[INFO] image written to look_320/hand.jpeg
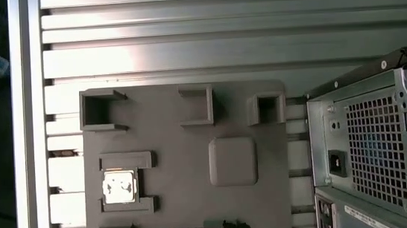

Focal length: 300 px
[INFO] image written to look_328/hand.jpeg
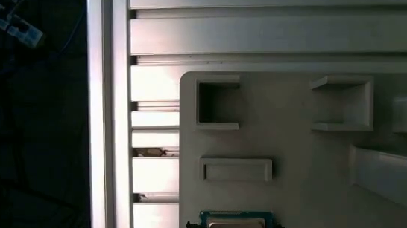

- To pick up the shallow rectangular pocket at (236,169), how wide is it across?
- ~2 centimetres
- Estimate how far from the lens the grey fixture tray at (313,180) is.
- ~24 centimetres
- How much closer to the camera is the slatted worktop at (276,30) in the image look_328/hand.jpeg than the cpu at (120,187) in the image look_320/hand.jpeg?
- 5 centimetres
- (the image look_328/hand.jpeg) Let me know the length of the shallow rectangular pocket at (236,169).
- ~6 centimetres
